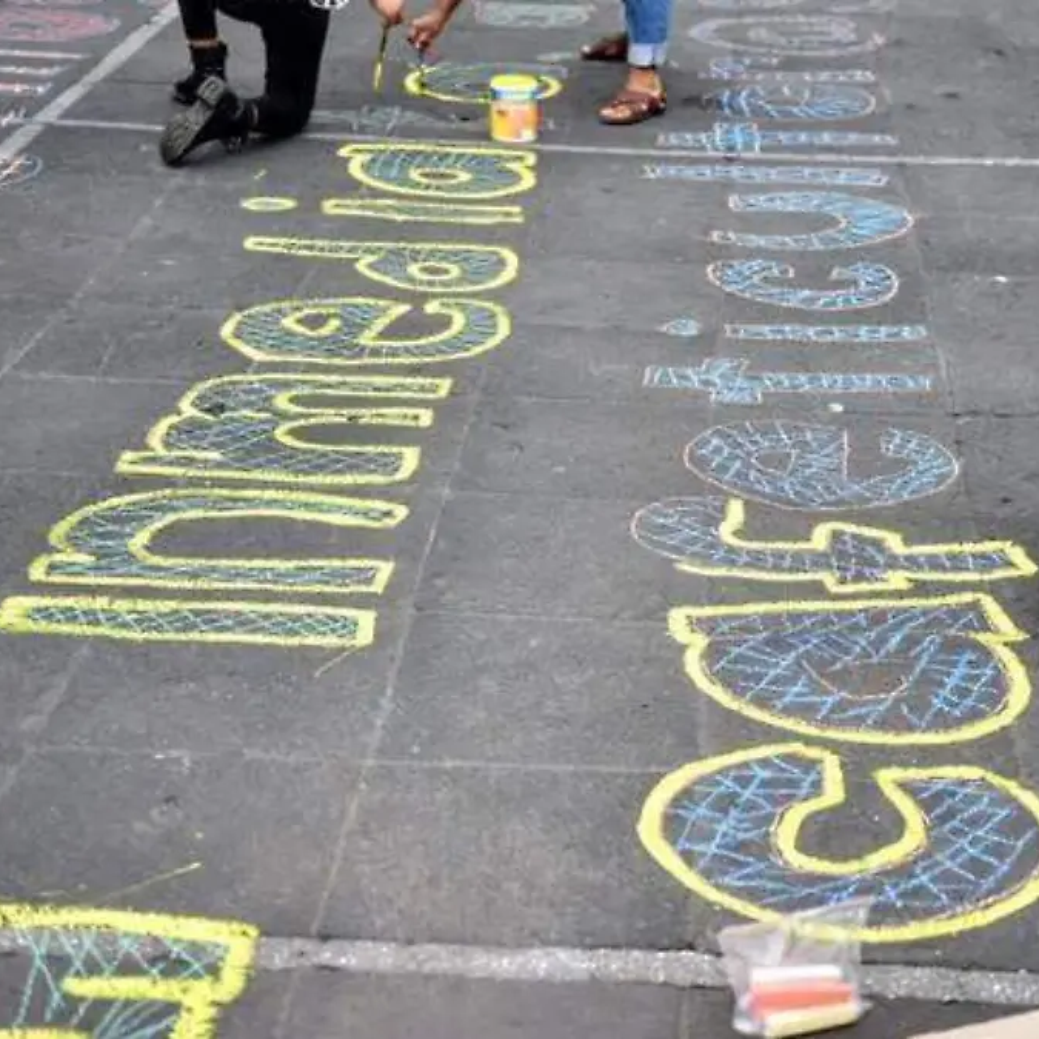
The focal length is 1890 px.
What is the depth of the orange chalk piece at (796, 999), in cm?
273.8
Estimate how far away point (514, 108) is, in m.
6.953
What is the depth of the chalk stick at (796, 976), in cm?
276.4
